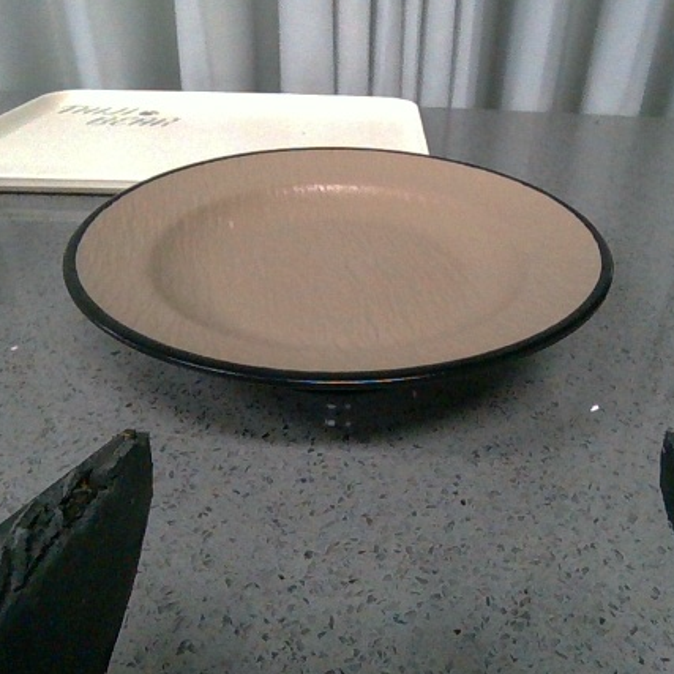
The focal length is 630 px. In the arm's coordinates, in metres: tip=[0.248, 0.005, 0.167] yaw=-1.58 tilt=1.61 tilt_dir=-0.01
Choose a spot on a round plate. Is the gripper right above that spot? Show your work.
Round plate: at (341, 254)
Where the gripper would land: below the image
Offset right in the image ≈ -0.011 m
Offset up in the image ≈ 0.210 m
Image right, in the arm's axes = (cos(yaw), sin(yaw)) = (cos(-1.58), sin(-1.58)) = (-0.009, -1.000)
Image up, in the arm's axes = (-sin(yaw), cos(yaw)) = (1.000, -0.009)
Move = offset right · image right + offset up · image up = -0.011 · (-0.009, -1.000) + 0.210 · (1.000, -0.009) = (0.210, 0.009) m
Goal = tip + move = (0.248, 0.005) + (0.210, 0.009) = (0.458, 0.014) m
Length of the move = √(0.210² + 0.009²) = 0.210 m
Lined up (within 0.02 m)? 0.210 ≥ 0.02, so no
